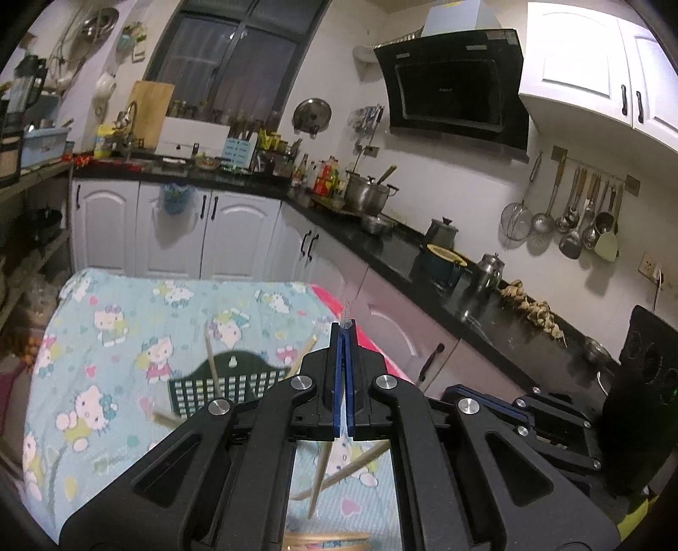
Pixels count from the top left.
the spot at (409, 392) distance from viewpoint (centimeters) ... 7
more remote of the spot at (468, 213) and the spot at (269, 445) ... spot at (468, 213)
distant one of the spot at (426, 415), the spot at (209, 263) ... spot at (209, 263)
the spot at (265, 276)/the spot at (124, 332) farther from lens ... spot at (265, 276)
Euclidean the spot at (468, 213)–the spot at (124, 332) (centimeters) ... 134
